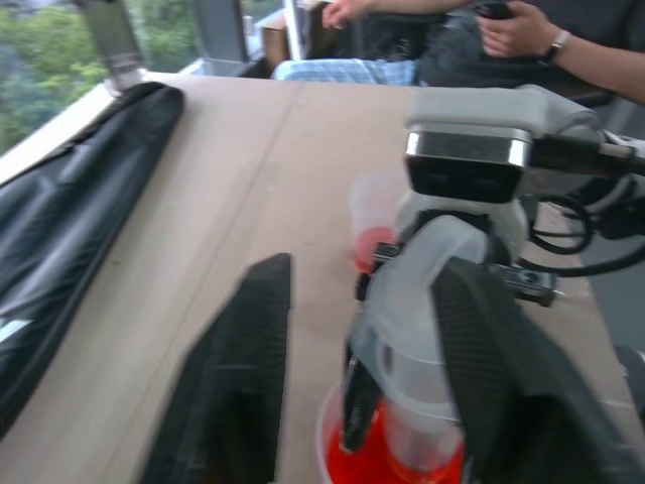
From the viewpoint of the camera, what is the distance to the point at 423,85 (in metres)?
0.975

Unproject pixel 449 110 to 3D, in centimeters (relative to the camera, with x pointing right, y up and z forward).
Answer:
(4.9, 5.2, 15.1)

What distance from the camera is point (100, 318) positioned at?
31.1 centimetres

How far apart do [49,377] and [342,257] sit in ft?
0.804

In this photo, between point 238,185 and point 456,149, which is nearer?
point 456,149

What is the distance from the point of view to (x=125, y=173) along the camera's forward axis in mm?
413

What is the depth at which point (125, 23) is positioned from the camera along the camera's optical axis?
58.6cm

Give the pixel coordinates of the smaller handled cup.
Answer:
(371, 224)

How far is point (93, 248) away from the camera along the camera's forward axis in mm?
336

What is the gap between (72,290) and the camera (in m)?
0.303

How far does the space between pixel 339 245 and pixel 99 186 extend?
0.246m

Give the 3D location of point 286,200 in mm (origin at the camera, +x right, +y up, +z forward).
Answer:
(-37, 49, 431)

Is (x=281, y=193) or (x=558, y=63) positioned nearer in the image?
(x=281, y=193)

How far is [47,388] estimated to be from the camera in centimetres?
26.7

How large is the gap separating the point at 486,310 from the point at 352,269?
0.290 m

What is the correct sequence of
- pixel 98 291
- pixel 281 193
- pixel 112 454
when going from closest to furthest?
pixel 112 454 < pixel 98 291 < pixel 281 193

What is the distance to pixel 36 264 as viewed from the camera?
1.009 feet

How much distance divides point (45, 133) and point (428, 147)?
1.687 feet
